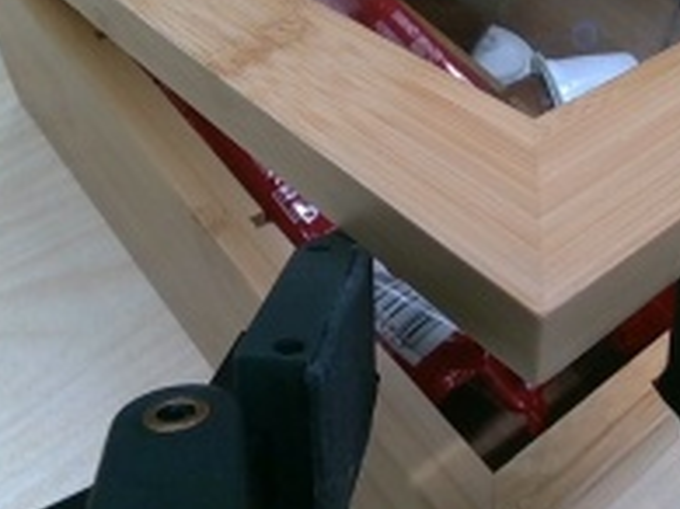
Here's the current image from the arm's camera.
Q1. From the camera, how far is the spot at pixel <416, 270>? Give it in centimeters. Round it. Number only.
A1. 9

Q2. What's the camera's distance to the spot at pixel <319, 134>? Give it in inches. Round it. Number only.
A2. 4

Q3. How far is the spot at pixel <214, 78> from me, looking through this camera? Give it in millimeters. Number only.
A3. 109

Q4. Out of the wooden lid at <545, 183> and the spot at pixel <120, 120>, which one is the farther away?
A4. spot at pixel <120, 120>

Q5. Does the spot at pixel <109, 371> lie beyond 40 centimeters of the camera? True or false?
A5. false

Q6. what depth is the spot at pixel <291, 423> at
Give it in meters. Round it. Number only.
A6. 0.07

